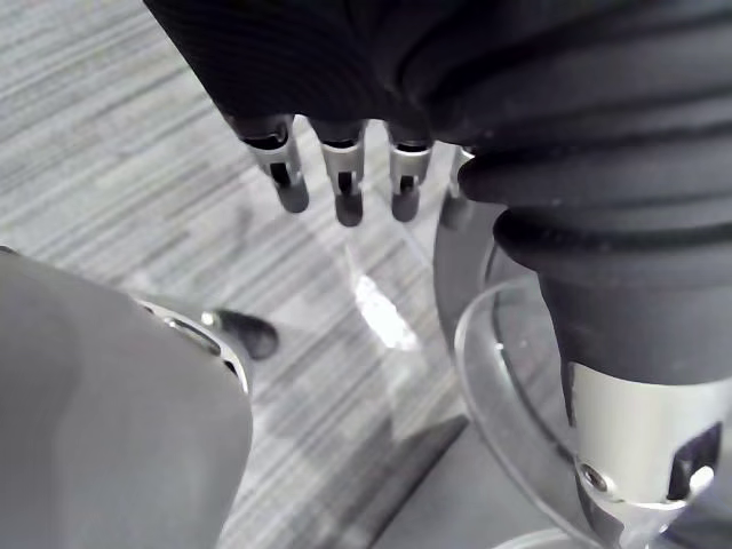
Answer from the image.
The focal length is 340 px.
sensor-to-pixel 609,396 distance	82 mm.
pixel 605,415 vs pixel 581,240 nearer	Pixel 581,240.
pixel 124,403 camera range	163 mm.
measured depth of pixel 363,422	619 mm.
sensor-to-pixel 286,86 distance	85 mm.
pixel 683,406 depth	76 mm.
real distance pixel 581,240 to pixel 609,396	42 mm.
